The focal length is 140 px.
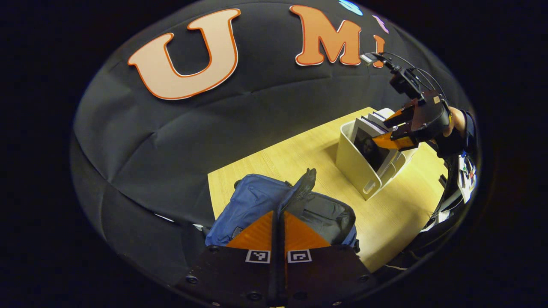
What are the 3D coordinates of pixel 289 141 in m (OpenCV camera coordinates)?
(0.079, -0.091, 0.667)

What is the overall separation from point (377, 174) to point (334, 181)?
18.1cm

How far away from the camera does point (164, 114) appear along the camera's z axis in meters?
0.307

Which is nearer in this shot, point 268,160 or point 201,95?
point 201,95

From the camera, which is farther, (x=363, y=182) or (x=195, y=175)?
(x=195, y=175)

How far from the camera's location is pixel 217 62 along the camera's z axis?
9.89 inches

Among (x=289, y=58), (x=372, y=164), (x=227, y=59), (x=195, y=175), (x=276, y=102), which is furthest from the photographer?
(x=195, y=175)

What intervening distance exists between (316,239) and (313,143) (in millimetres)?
589

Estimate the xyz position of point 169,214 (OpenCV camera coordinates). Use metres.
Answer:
(-0.545, 0.342, 0.504)

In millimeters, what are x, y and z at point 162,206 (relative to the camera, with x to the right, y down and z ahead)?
(-552, 278, 470)

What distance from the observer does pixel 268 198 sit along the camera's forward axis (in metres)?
0.389

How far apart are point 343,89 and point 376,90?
365 millimetres

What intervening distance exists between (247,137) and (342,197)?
0.454m

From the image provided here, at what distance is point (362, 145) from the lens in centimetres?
37.5

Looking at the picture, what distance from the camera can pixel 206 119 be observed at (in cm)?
39.8

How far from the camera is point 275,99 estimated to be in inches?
17.31

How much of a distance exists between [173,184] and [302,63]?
0.760m

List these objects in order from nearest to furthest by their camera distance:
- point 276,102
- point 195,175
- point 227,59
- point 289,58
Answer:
1. point 227,59
2. point 289,58
3. point 276,102
4. point 195,175

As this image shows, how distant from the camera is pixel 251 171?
59.3 cm

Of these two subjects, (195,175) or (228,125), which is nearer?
(228,125)

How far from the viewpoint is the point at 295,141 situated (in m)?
0.657

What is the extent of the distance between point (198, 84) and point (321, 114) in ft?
1.741

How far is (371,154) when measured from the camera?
1.137 feet
